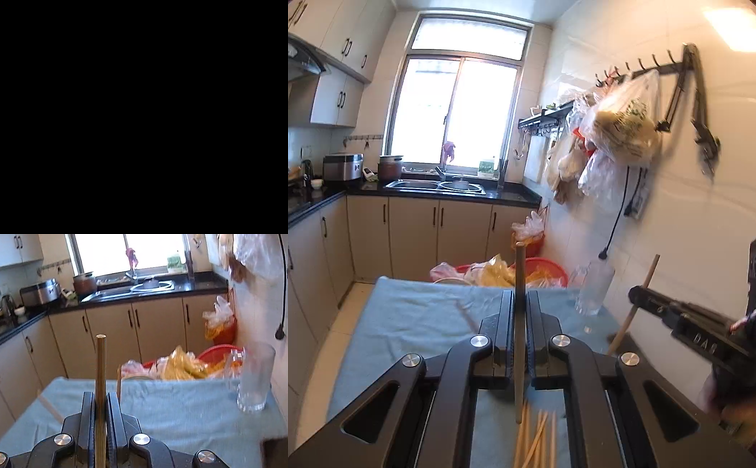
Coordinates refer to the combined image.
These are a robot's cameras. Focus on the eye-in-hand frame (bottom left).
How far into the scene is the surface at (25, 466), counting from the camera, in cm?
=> 5.9 centimetres
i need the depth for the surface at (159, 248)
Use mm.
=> 1850 millimetres
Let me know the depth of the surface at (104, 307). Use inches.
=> 59.6 inches
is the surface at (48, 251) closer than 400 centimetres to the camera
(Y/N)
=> Y
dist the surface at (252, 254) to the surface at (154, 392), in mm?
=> 523 millimetres
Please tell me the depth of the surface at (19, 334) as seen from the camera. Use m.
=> 1.252 metres
